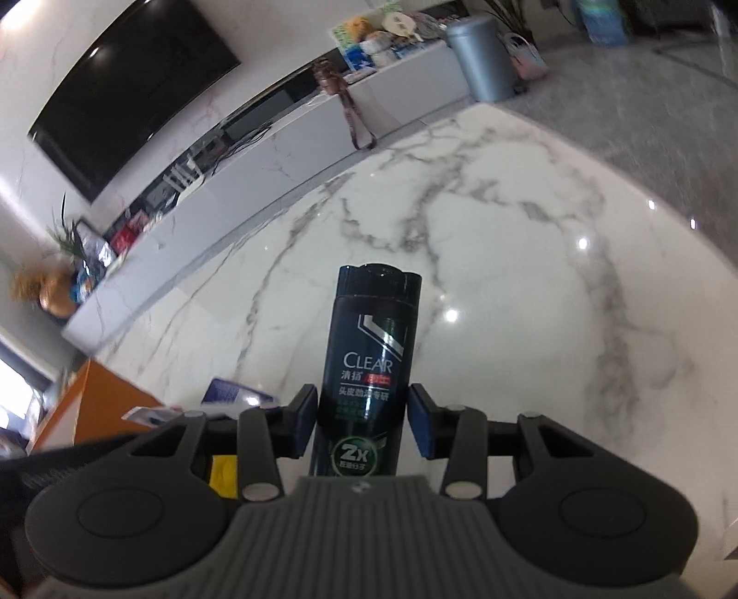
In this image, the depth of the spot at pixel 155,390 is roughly 391 millimeters.
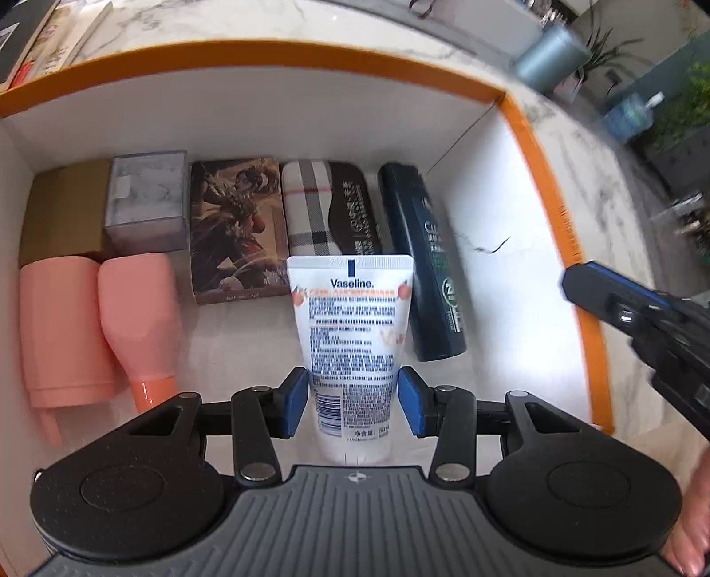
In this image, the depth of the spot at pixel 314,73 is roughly 131 millimeters.
